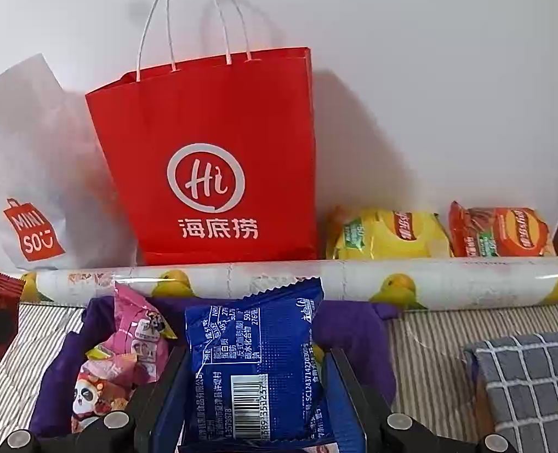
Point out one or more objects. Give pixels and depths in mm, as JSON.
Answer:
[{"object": "blue snack packet", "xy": [257, 363], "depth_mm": 103}, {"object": "orange chip bag", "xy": [501, 232], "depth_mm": 408}, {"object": "panda", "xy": [120, 369], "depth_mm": 274}, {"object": "yellow chip bag", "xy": [389, 235], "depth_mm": 415}, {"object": "red paper bag", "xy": [219, 161], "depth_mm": 330}, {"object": "patterned paper roll", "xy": [444, 281], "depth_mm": 336}]

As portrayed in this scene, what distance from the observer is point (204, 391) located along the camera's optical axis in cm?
10.0

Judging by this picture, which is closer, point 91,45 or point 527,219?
point 91,45

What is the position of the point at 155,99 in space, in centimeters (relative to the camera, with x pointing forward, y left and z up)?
(29.4, 11.6, 12.6)

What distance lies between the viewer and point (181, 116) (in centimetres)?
30.4

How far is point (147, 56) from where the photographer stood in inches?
14.92

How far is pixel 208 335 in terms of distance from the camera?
0.357 feet

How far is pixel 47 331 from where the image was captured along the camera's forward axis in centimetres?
37.3

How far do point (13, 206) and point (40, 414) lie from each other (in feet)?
0.88

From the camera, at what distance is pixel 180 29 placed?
14.24 inches

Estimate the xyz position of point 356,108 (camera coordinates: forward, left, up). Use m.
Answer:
(0.412, -0.100, 0.154)

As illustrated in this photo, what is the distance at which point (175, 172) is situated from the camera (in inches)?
13.43

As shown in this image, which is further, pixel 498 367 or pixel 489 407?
pixel 498 367

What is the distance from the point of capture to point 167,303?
1.192 feet

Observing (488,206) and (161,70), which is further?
(488,206)

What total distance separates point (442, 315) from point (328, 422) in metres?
0.33

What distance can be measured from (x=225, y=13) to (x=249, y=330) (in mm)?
388

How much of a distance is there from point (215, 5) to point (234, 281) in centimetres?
33.5
